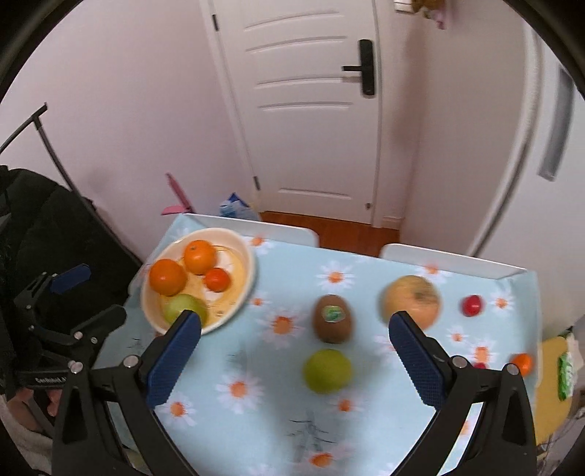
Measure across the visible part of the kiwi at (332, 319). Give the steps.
Physical size ≈ 4.6 cm
Endpoints: (312, 319), (352, 319)
Apparent size = 352 - 312 = 40 px
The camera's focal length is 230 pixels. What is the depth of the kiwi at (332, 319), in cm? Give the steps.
Distance from the camera = focal length · physical size / apparent size = 230 · 4.6 / 40 = 26.4 cm
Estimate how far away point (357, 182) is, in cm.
119.2
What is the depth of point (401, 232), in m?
1.25
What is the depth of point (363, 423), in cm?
18.5
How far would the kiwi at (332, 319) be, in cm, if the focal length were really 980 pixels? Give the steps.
Distance from the camera = focal length · physical size / apparent size = 980 · 4.6 / 40 = 112.7 cm
